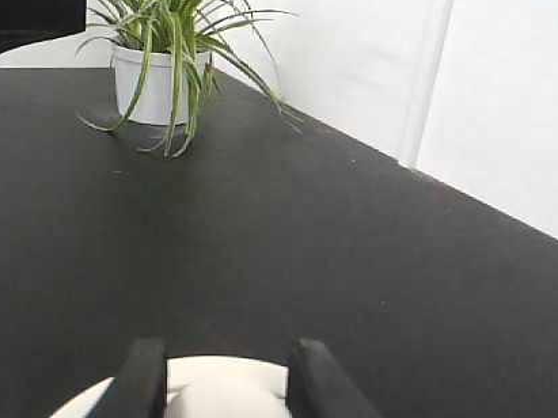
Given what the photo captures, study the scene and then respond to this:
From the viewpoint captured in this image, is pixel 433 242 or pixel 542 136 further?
pixel 542 136

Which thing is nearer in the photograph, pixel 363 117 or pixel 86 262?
pixel 86 262

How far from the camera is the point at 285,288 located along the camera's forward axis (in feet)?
2.342

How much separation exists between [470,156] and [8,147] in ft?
2.289

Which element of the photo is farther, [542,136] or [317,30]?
[317,30]

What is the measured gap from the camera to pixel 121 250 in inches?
29.13

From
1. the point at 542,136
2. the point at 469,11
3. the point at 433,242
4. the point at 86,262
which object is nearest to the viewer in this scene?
the point at 86,262

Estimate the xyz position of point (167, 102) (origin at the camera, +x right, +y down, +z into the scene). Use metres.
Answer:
(-0.191, -0.184, 1.150)

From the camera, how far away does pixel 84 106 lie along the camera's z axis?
122.9cm

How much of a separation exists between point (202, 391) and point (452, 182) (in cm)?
102.0

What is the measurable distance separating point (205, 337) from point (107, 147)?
1.717 feet

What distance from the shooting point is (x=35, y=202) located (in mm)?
822

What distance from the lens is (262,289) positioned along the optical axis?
0.704m

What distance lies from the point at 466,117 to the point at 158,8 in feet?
1.680

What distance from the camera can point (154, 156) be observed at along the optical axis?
3.382 ft

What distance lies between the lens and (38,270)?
673mm

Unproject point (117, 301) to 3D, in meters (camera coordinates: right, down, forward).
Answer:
(-0.157, 0.091, 0.642)

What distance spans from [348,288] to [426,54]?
1.646 ft

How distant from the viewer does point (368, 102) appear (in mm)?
1223

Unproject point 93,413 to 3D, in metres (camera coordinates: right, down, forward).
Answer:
(-0.025, 0.028, 0.089)

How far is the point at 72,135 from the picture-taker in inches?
42.24

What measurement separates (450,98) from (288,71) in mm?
442

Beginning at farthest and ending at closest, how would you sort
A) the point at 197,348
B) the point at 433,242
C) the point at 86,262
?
the point at 433,242 > the point at 86,262 > the point at 197,348
